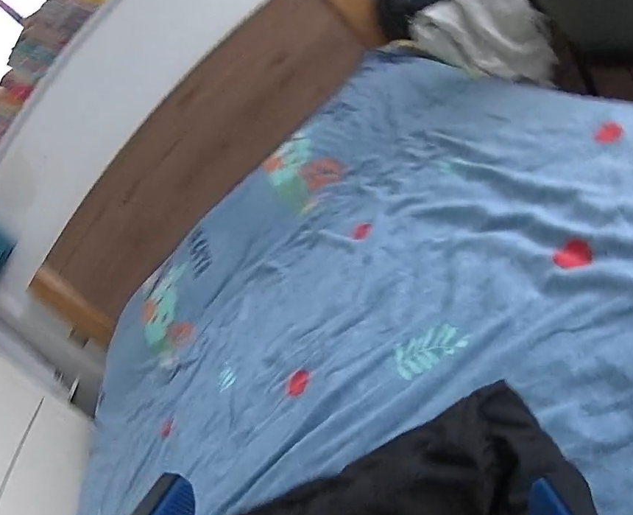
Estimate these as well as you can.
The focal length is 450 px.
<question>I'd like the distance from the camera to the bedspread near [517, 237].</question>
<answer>0.468 meters.</answer>
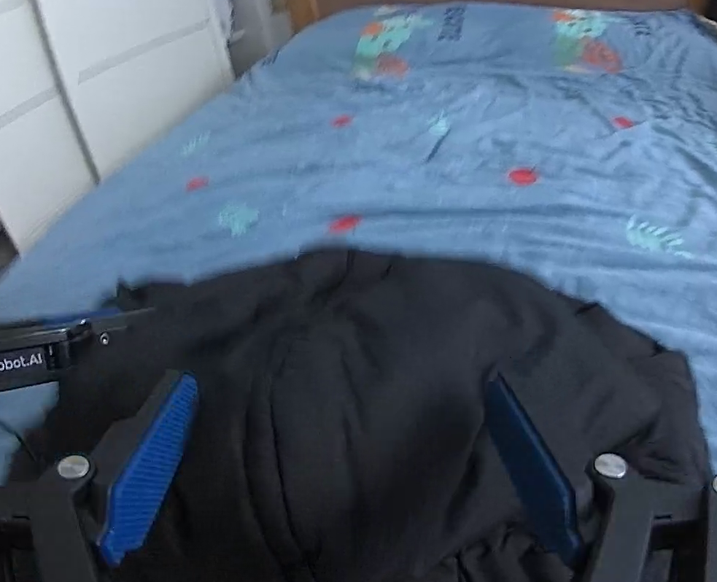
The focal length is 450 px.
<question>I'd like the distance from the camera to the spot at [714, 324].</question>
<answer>0.336 meters.</answer>
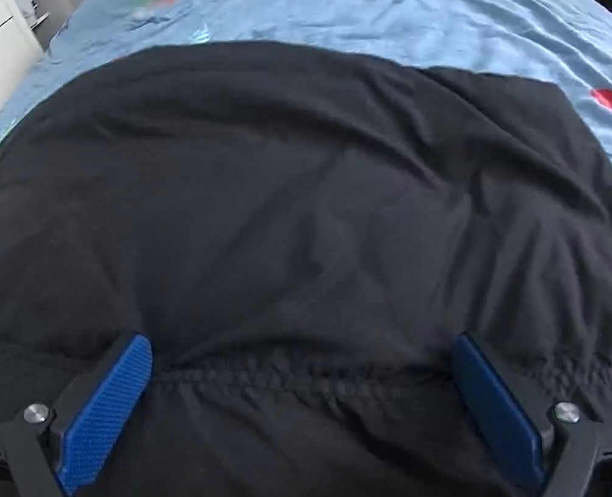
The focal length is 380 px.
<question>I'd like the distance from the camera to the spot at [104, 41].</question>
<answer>0.739 meters.</answer>
